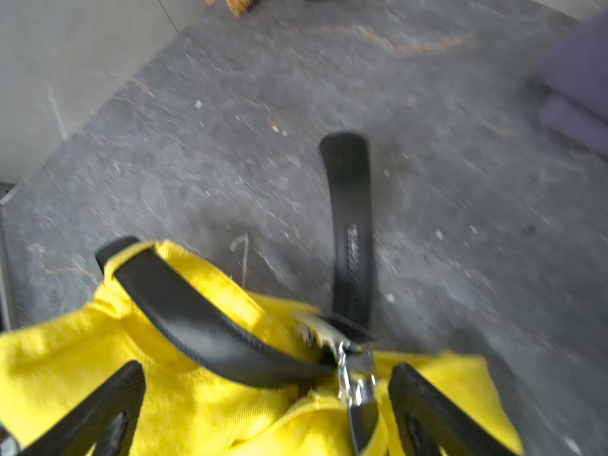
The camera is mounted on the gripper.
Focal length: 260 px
How much space is there between your fingertips and the strap near (351, 290)?
0.156 m

